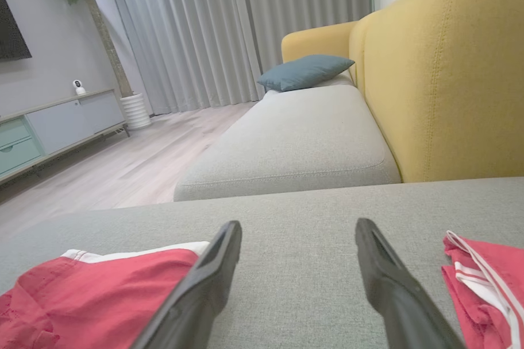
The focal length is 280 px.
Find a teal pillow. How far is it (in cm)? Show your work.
Position in the image: (309, 70)
Endpoints: (264, 86), (347, 58)
Span in the image = sqrt((347 - 264)^2 + (86 - 58)^2) = 88 px
Real span: about 52.6 cm
Distance = focal length * real span / span in the image = 280 * 52.6 / 88 = 167.4 cm
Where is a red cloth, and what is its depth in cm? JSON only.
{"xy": [60, 328], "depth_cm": 20.5}
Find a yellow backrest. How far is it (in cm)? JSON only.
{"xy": [491, 47], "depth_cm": 42.1}
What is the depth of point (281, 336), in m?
0.23
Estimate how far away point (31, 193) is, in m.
1.89
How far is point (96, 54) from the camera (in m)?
2.99
